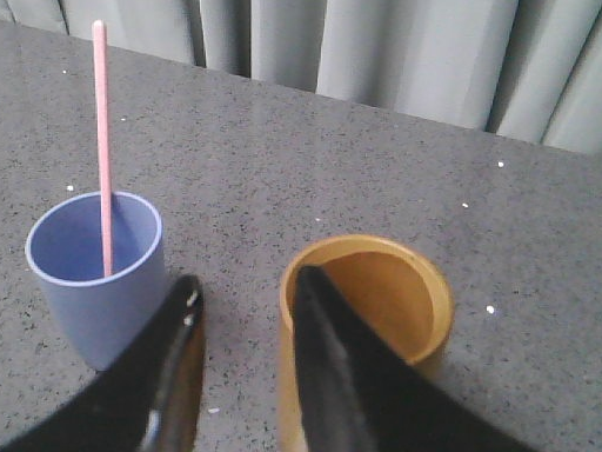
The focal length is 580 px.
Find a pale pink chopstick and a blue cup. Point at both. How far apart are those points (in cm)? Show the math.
Pale pink chopstick: at (98, 28), depth ≈ 34.6 cm
Blue cup: at (100, 311), depth ≈ 32.6 cm
Difference in the image plane ≈ 16.3 cm
Depth difference = 34.6 - 32.6 = 2.0 cm
Distance = sqrt(difference in the image plane^2 + depth difference^2) = sqrt(16.3^2 + 2.0^2) = 16.4 cm
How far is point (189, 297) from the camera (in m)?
0.100
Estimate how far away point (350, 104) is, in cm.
65.1
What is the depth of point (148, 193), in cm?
53.1
